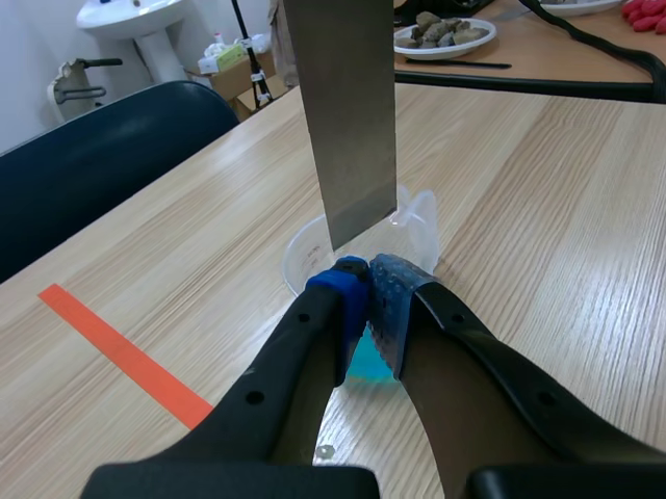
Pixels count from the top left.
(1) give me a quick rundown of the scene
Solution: A black two-jaw gripper reaches over a light wood-grain table, with a clear plastic container just beyond its tips and a flat metal plate hanging down above it. A strip of red-orange tape is on the table to the left, next to a dark chair. In the background there's a white sink, some cardboard boxes and another table with a white plate of grey stones.
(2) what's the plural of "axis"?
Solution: The plural of "axis" is "axes".
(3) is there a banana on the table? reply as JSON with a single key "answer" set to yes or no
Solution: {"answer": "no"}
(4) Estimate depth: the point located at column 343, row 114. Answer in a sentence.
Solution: That's 16.2 cm.
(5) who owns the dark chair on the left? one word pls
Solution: Unknown
